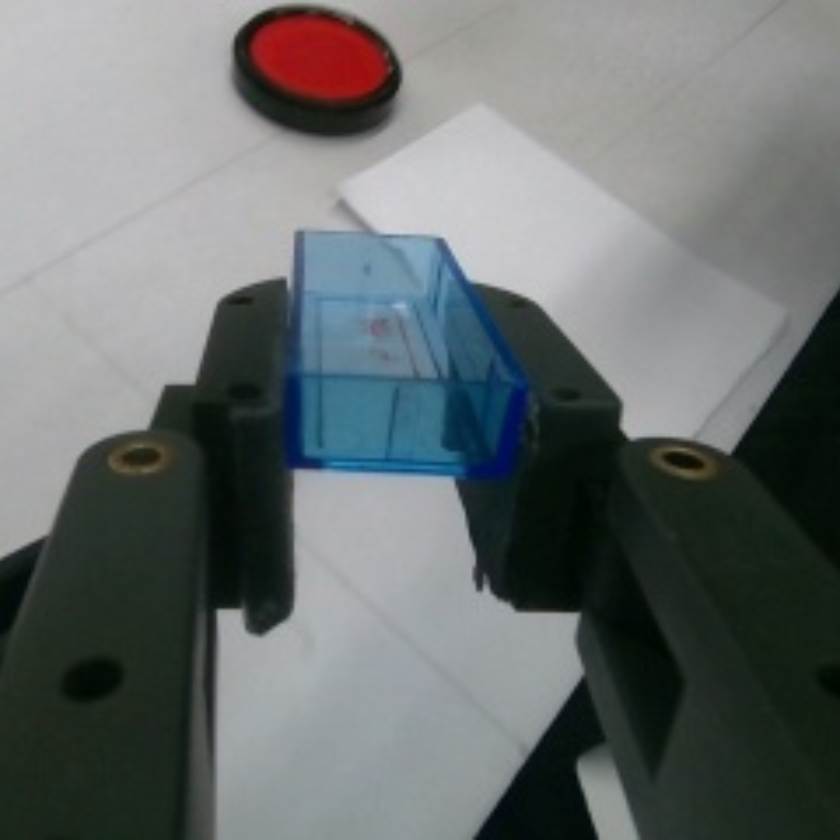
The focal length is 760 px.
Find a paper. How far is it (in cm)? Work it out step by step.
Pixel: (670, 327)
Edge pixels: (418, 141), (729, 390)
Apparent size = sqrt((729 - 418)^2 + (390 - 141)^2) = 398 px
Real size ≈ 15.0 cm
Depth = focal length * real size / apparent size = 760 * 15.0 / 398 = 28.6 cm
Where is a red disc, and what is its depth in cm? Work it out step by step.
Pixel: (316, 54)
Edge pixels: (253, 57), (386, 57)
Apparent size = 386 - 253 = 133 px
Real size ≈ 5.5 cm
Depth = focal length * real size / apparent size = 760 * 5.5 / 133 = 31.4 cm
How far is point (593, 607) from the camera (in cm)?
8.5
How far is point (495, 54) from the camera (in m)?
0.348
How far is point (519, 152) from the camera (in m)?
0.313
